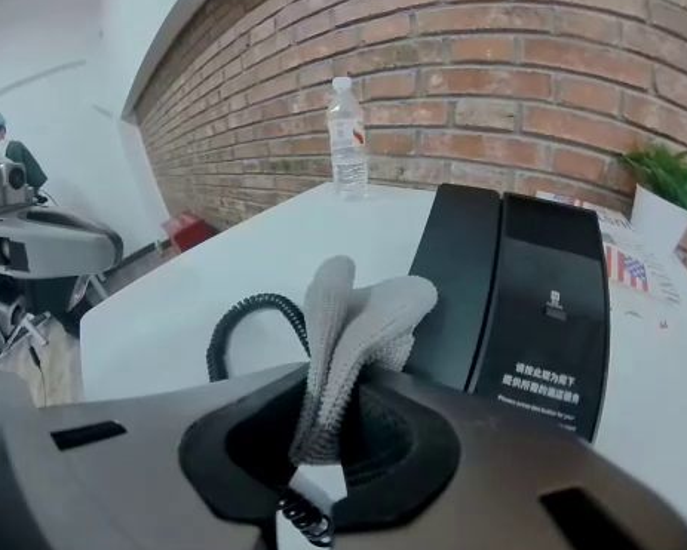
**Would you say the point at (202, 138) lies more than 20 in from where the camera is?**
yes

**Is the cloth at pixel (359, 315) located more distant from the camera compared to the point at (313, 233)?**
no

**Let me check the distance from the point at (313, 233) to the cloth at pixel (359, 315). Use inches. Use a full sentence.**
The Euclidean distance from the point at (313, 233) to the cloth at pixel (359, 315) measures 10 in.

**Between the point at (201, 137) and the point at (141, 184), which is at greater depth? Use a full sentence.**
In terms of distance to the camera, between the point at (201, 137) and the point at (141, 184) the larger belongs to the point at (141, 184).

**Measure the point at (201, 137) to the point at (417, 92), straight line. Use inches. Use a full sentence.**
The straight-line distance between the point at (201, 137) and the point at (417, 92) is 40 in.

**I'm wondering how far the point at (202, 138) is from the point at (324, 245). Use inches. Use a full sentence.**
The distance of the point at (324, 245) from the point at (202, 138) is about 40 in.

